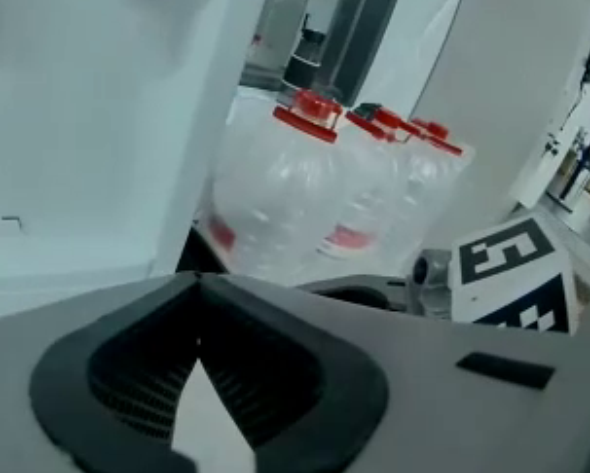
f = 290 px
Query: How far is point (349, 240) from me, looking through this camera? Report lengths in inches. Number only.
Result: 30.6
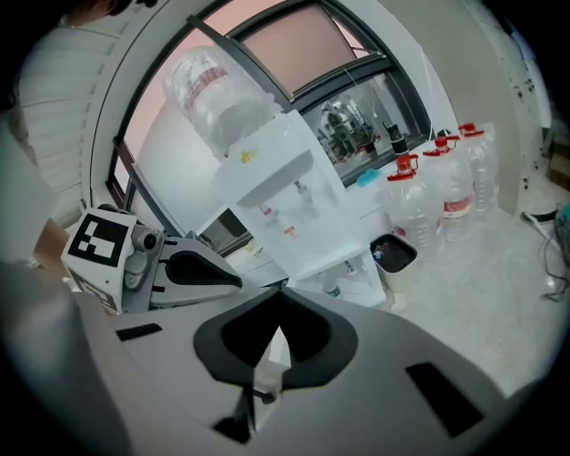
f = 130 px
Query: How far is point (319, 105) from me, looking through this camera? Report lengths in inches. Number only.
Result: 29.4
